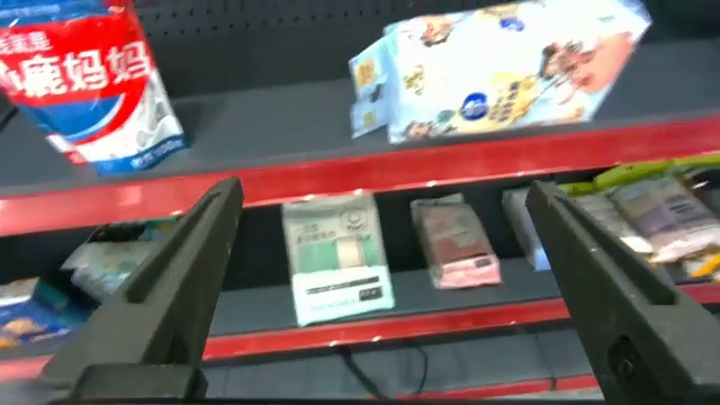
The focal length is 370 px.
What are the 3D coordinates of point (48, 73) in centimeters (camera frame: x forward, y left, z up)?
(31.7, 26.7, 11.7)

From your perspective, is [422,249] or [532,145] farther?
[422,249]

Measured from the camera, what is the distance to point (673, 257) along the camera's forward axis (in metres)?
0.698

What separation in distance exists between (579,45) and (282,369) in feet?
3.318

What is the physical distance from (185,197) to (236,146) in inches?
2.94

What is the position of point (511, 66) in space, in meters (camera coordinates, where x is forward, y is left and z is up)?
(0.297, -0.123, 0.115)

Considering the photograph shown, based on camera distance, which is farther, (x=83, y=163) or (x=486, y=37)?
(x=83, y=163)

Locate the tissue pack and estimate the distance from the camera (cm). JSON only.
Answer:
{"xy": [506, 68], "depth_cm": 29.8}

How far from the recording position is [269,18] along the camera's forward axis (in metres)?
0.557

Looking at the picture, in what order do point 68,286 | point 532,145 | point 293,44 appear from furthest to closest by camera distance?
point 68,286, point 293,44, point 532,145

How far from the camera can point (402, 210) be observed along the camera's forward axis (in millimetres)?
811

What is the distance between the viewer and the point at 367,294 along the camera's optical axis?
67.8cm

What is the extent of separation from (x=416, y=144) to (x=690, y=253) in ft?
2.203

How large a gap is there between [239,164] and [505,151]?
0.863ft

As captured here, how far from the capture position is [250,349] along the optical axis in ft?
2.436

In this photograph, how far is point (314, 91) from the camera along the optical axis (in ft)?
1.464

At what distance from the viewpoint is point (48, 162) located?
401 mm

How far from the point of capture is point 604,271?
0.085 m
